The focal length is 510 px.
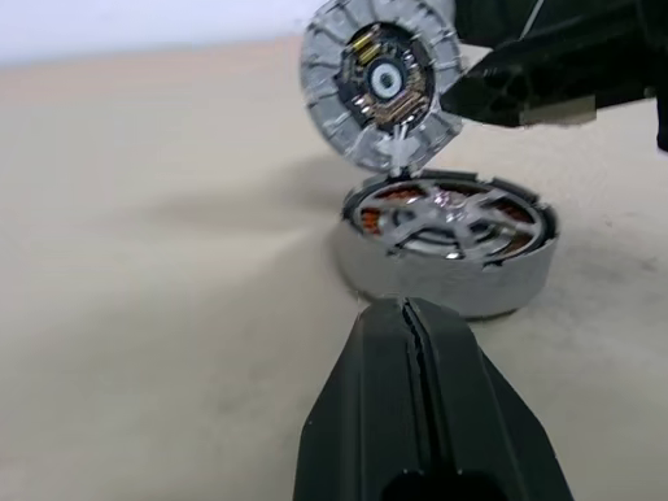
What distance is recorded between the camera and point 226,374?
16.8 centimetres

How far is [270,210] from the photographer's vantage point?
273 mm

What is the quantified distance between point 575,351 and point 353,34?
0.17m

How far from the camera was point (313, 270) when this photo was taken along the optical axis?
224 mm

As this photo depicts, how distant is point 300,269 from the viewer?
0.739ft

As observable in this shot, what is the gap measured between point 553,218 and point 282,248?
0.396 feet

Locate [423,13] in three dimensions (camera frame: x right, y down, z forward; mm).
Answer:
(44, -116, 250)

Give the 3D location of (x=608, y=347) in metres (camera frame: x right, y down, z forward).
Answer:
(0.100, 0.035, 0.177)

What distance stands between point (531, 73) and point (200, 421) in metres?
0.15

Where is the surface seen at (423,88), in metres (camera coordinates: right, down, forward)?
(0.045, -0.081, 0.254)

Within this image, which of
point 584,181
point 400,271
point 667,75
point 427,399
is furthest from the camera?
point 584,181

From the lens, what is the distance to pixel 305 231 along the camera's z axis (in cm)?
25.4

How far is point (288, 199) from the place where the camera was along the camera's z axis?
0.28 m

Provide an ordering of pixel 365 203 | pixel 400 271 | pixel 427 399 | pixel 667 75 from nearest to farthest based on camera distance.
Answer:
pixel 427 399, pixel 667 75, pixel 400 271, pixel 365 203

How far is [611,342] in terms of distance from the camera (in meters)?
0.18

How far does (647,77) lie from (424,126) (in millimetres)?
120

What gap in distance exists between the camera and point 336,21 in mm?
233

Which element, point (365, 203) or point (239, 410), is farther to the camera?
point (365, 203)

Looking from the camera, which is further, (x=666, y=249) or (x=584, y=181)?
(x=584, y=181)

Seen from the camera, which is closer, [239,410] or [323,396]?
[323,396]

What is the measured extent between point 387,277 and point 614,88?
0.10 metres

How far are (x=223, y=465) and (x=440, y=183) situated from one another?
16.2 cm

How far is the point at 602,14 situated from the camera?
14.8 centimetres
